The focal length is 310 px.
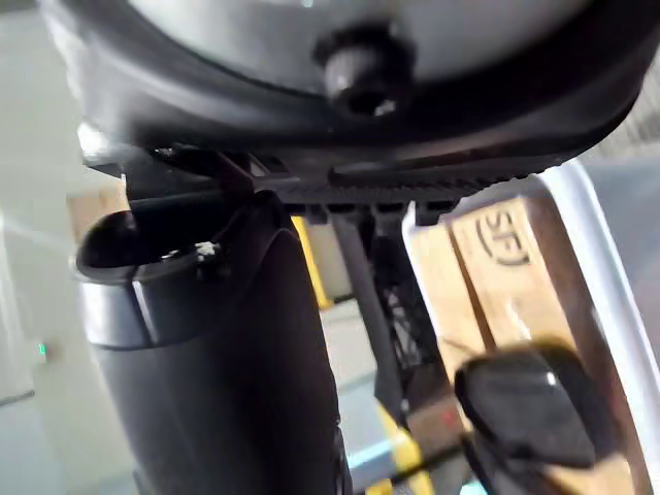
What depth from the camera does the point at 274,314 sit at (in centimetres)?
6.4

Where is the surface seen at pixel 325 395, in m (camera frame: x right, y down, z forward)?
(-0.003, 0.036, 0.079)

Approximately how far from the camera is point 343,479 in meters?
0.101

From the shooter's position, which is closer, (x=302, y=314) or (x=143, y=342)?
(x=143, y=342)

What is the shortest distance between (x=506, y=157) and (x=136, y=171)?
75mm

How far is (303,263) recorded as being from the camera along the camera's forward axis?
0.076 metres

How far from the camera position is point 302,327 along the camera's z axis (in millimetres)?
72

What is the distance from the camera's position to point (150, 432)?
5.4 cm

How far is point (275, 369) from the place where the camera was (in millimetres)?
64

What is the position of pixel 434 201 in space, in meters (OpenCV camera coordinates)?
(0.028, -0.014, 0.089)

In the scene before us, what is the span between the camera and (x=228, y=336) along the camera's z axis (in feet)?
0.178

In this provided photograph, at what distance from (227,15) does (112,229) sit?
4.5 centimetres

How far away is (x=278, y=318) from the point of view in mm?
65

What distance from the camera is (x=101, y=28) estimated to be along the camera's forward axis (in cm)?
4.5

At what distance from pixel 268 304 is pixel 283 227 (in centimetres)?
1.9

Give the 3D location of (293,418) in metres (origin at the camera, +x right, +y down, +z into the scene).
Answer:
(-0.010, 0.037, 0.070)

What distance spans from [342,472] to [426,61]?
0.352 feet

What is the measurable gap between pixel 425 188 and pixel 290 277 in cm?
3.9

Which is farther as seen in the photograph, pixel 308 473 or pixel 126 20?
pixel 308 473

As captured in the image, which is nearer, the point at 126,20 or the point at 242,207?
the point at 126,20

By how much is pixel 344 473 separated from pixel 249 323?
7.6 centimetres
